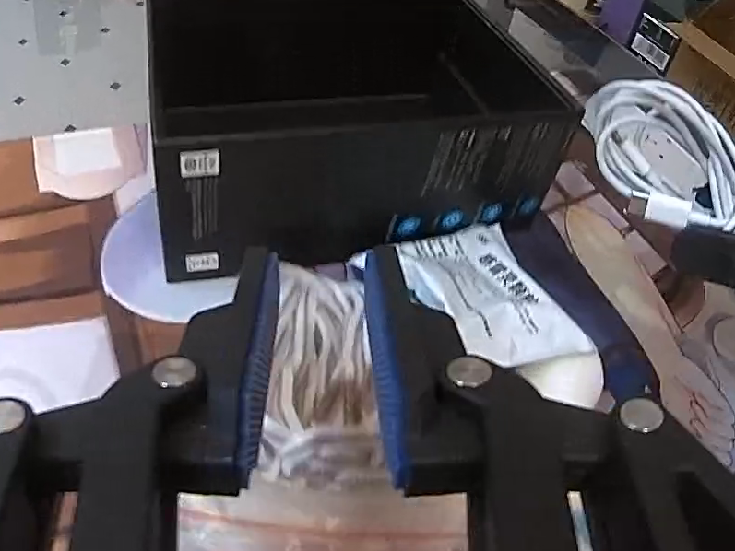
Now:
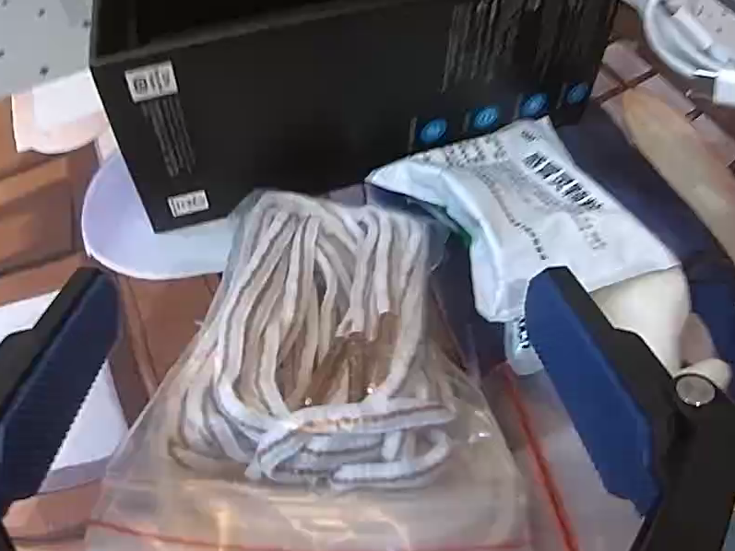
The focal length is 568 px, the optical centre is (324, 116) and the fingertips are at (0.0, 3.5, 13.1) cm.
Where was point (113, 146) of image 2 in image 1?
[135, 203]
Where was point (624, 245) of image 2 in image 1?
[554, 331]
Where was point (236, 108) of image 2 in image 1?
[261, 193]
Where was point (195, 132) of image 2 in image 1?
[222, 206]
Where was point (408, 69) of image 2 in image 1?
[397, 177]
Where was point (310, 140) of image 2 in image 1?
[309, 223]
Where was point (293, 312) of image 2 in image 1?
[301, 358]
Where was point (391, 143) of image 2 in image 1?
[372, 232]
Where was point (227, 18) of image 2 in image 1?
[243, 104]
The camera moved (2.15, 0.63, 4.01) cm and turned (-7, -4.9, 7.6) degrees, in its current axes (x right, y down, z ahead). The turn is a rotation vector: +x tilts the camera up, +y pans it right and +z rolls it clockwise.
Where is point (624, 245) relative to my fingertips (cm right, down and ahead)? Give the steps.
Match in image 1: (554, 331)
Lens distortion: too large to triangulate
Depth ≈ 14.0 cm
Right of the camera ≈ 8.4 cm
Down from the camera ≈ 3.6 cm
From the fingertips = (right, down, depth) − fingertips = (8.4, 3.6, 14.0) − (0.0, 3.5, 13.1) = (8.4, 0.1, 0.9) cm
If I closed now, would that point be between the fingertips? no
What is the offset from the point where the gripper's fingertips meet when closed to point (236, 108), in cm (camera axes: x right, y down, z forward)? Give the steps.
Match in image 1: (261, 193)
Lens distortion: small
Without the rotation = (261, 193) rotated by (7, 4.9, -7.6) degrees = (316, 127)
Disparity in x = 316 − 236 = 80 px
Pixels from centre = 316 − 324 = -8 px
Depth = (focal length × move right − pixels from centre × move ahead) ÷ disparity = (568 × 2.15 − (-8) × 4.01) ÷ 80 = (1221.2 − (-32.08)) ÷ 80 = 1253.28 ÷ 80 = 15.7 cm
Right of the camera = (x − centre x) × depth ÷ focal length = (236 − 324) × 15.7 ÷ 568 = -2.4 cm
Down from the camera = (y − centre y) × depth ÷ focal length = (108 − 116) × 15.7 ÷ 568 = -0.2 cm
From the fingertips = (right, down, depth) − fingertips = (-2.4, -0.2, 15.7) − (0.0, 3.5, 13.1) = (-2.4, -3.7, 2.6) cm
If I closed now, would that point be between the fingertips? no
